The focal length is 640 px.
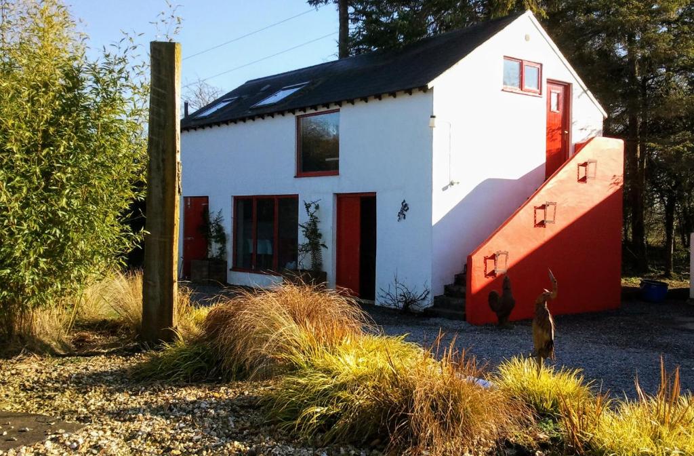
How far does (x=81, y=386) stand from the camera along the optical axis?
19.8 feet

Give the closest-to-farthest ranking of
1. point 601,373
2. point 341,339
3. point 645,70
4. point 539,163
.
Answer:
point 341,339, point 601,373, point 539,163, point 645,70

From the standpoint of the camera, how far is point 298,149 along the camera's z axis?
1405cm

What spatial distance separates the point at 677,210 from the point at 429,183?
1204 centimetres

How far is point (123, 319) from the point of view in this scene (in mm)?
8508

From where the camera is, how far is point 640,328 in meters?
10.7

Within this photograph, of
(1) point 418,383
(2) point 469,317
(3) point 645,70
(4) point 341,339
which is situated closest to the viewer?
(1) point 418,383

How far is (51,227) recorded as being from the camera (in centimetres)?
671

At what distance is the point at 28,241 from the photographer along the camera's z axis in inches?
259

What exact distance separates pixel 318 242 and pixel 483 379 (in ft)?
27.2

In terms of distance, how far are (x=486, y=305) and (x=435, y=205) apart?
195cm

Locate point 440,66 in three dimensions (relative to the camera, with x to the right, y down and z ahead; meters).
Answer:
(1.75, -3.00, 11.87)

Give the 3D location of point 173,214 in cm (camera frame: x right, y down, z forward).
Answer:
(-201, -15, 738)

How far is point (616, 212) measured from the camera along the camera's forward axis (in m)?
13.1

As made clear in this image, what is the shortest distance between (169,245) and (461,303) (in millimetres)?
5369

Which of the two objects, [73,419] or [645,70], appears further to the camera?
[645,70]

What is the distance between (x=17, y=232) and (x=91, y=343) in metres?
2.04

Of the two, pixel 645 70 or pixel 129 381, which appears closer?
pixel 129 381

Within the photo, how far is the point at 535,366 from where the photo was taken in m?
5.49

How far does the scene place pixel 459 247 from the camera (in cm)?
1169

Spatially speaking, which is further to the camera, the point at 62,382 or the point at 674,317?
the point at 674,317

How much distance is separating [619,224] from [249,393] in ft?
33.3

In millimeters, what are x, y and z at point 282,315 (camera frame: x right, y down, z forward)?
(-628, 845, 6180)
